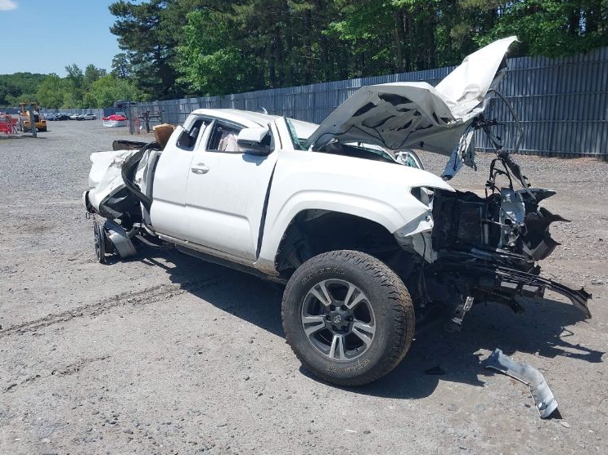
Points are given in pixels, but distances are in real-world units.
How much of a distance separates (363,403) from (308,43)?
3356cm

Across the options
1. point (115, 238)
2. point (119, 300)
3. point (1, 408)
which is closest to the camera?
point (1, 408)

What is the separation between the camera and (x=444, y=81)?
4898 mm

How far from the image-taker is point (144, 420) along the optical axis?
351 cm

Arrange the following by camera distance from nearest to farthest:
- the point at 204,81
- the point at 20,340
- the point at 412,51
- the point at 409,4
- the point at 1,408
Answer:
the point at 1,408 < the point at 20,340 < the point at 409,4 < the point at 412,51 < the point at 204,81

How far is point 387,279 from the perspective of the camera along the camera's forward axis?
147 inches

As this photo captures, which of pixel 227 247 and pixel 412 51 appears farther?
pixel 412 51

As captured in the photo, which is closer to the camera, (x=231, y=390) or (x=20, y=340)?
(x=231, y=390)

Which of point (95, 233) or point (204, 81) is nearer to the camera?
point (95, 233)

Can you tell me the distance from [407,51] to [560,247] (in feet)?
76.3

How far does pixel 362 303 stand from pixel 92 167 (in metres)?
5.46

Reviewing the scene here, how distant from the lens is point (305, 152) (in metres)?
4.56

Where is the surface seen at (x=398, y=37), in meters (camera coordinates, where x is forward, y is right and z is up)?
(26.09, 4.43, 8.86)

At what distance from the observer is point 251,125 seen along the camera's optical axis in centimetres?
522

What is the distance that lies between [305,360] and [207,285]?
2.44 meters

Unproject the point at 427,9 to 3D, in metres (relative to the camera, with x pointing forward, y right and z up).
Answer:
(23.42, 5.16, 9.14)

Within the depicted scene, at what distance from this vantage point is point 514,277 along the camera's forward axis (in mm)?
4121

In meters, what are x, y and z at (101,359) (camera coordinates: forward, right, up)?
(4.36, -1.61, -1.05)

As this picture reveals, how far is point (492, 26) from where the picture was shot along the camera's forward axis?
73.8 ft

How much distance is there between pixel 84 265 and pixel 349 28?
2155cm

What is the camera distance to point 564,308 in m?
5.48

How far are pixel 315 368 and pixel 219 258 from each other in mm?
1759

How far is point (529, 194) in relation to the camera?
4.60 metres
